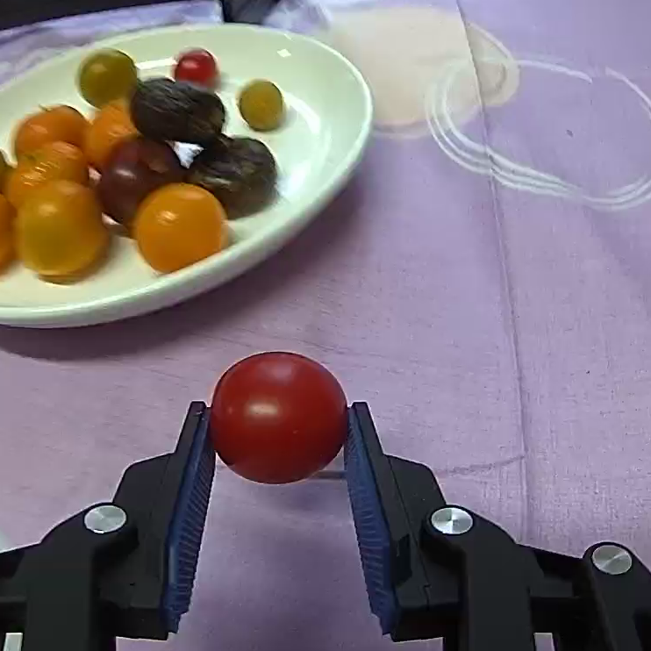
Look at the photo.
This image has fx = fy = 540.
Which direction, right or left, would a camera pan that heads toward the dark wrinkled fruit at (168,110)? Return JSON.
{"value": "left"}

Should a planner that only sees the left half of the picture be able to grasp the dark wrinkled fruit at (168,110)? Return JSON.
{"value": "yes"}

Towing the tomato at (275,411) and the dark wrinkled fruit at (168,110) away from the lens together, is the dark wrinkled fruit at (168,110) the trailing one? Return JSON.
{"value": "no"}

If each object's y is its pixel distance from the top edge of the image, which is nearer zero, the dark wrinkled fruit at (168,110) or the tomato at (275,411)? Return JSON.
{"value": "the dark wrinkled fruit"}

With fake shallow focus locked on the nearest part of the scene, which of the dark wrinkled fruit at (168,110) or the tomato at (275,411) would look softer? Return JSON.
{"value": "the dark wrinkled fruit"}

